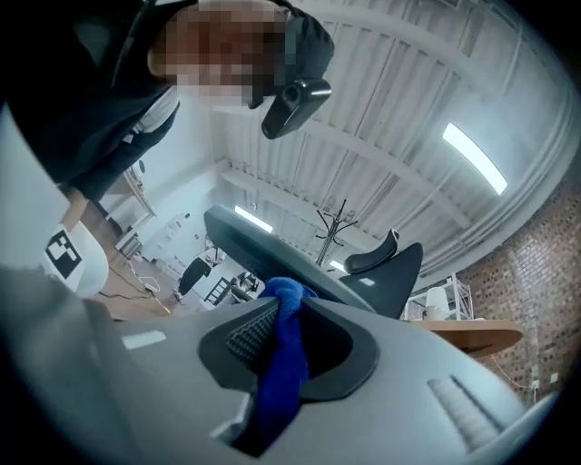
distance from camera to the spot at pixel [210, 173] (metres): 2.950
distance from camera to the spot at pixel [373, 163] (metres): 1.691
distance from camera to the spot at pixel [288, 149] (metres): 2.222
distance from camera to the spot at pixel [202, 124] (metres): 2.075
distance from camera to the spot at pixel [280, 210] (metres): 3.270
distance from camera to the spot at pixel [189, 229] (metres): 3.274
